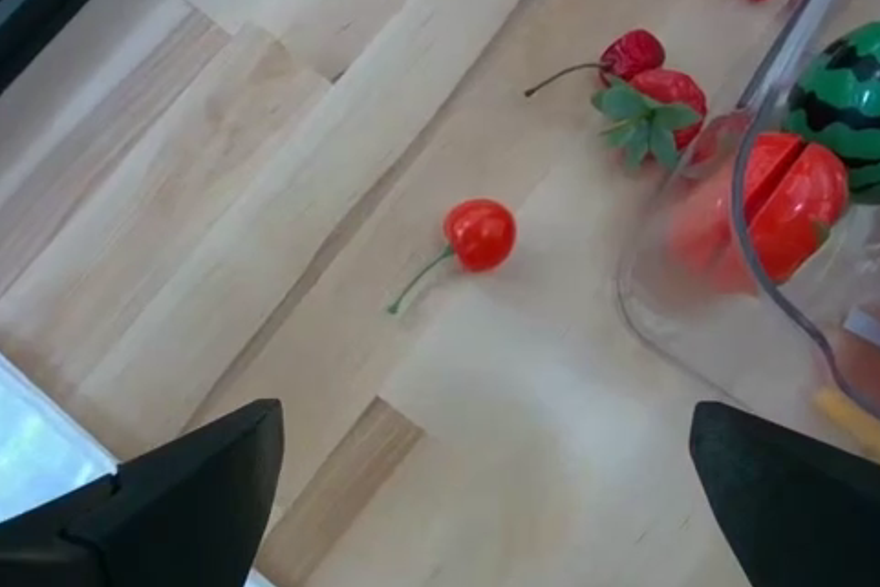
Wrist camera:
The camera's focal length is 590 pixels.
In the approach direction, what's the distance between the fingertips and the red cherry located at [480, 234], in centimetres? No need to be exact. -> 11cm.
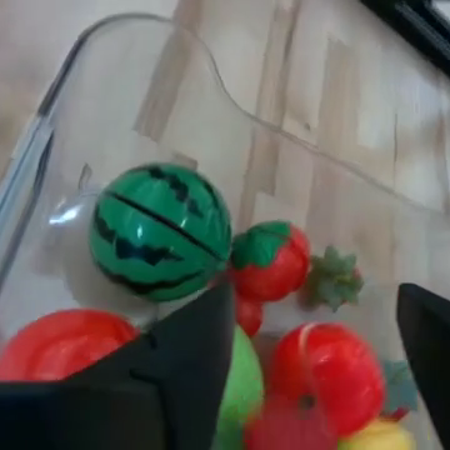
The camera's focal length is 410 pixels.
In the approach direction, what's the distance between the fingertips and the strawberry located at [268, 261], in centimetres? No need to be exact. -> 9cm.
